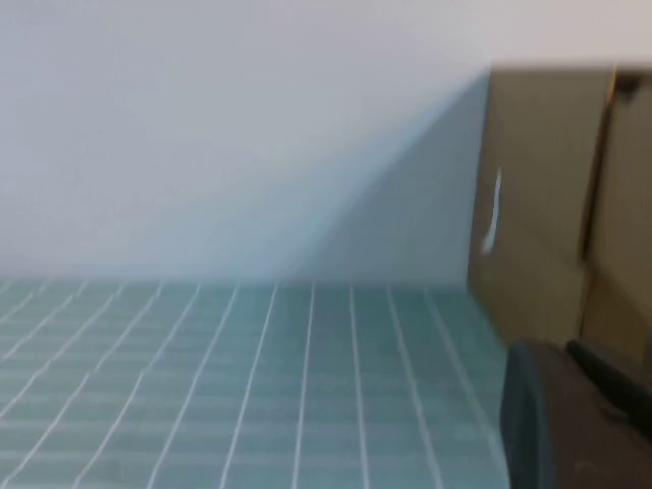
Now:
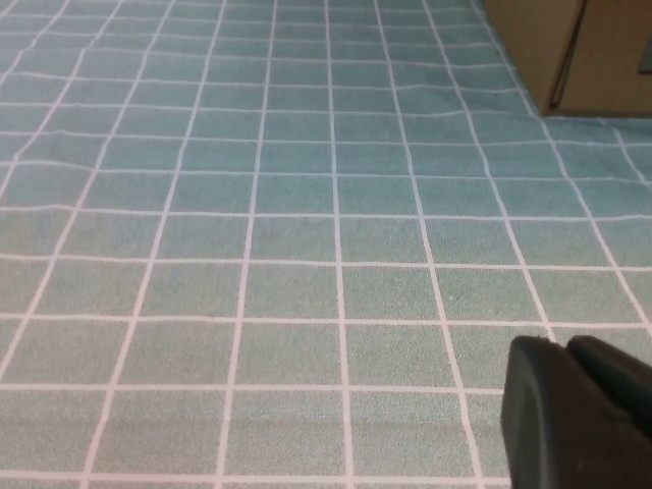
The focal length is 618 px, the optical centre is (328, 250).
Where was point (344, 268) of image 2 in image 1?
out of view
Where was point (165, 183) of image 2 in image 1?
out of view
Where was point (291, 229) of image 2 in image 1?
out of view
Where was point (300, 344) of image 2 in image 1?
out of view
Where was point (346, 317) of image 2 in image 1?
out of view
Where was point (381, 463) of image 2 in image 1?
out of view
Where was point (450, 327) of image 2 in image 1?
out of view
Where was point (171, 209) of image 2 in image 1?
out of view
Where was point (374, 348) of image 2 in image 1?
out of view
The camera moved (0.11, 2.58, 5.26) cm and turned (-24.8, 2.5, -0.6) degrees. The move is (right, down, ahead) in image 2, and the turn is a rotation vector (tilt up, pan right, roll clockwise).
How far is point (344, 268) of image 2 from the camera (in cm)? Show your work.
Match in image 1: out of view, so can't triangulate
Depth by eye ≈ 29.9 cm
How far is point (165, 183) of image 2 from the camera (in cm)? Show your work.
Match in image 1: out of view, so can't triangulate
Depth by eye ≈ 35.1 cm
